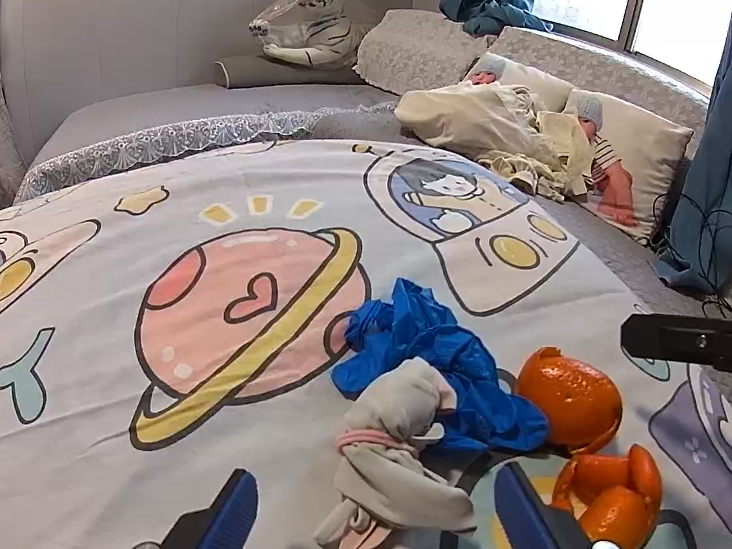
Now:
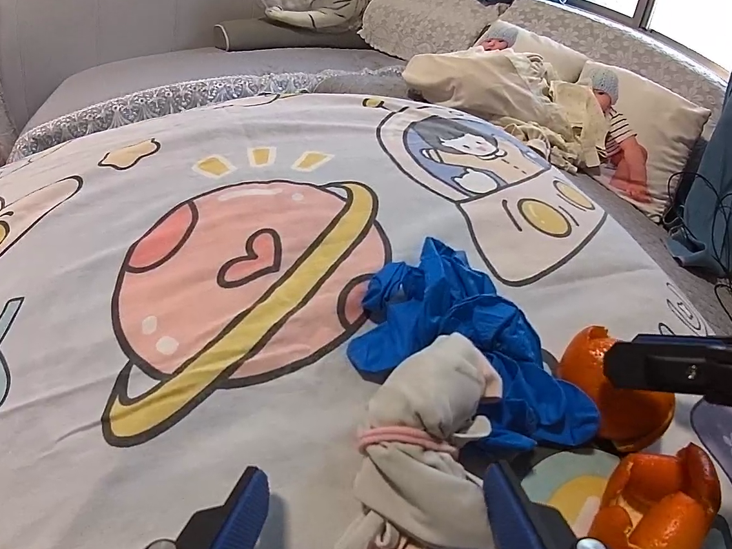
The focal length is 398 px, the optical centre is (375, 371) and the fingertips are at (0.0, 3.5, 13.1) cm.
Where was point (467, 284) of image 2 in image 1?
[430, 317]
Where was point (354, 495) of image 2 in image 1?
[335, 487]
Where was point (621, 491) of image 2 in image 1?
[568, 487]
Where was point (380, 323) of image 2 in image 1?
[359, 351]
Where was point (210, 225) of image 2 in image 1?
[216, 269]
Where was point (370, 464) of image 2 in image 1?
[346, 461]
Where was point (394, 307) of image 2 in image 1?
[370, 338]
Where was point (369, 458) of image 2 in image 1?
[345, 457]
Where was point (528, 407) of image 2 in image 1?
[479, 416]
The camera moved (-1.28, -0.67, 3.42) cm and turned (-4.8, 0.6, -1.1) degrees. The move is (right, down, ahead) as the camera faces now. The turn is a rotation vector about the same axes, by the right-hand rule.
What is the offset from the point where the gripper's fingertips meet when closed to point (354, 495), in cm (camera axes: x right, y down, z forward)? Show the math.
Match in image 1: (335, 487)
Lens distortion: small
With the camera's turn undone = (335, 487) rotated by (4.8, -0.6, 1.1) degrees = (330, 451)
Disparity in y = 451 - 495 = -44 px
Pixels from centre = 451 - 371 = 80 px
Depth = (focal length · move down - pixels from centre · move ahead) / disparity = (398 · (-0.67) - 80 · 3.42) / (-44) = (-266.66 - 273.6) / (-44) = -540.26 / (-44) = 12.3 cm
Right of the camera ≈ -0.7 cm
Down from the camera ≈ 4.0 cm
From the fingertips = (right, down, depth) - fingertips = (-0.7, 4.0, 12.3) - (0.0, 3.5, 13.1) = (-0.7, 0.5, -0.8) cm
Is that point where the fingertips would close? yes
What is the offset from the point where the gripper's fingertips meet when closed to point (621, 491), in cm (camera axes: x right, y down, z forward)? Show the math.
Match in image 1: (568, 487)
Lens distortion: too large to triangulate
Estimated depth ≈ 13.1 cm
Right of the camera ≈ 9.8 cm
Down from the camera ≈ 4.8 cm
From the fingertips = (right, down, depth) - fingertips = (9.8, 4.8, 13.1) - (0.0, 3.5, 13.1) = (9.8, 1.3, 0.0) cm
Is that point where the fingertips would close? no
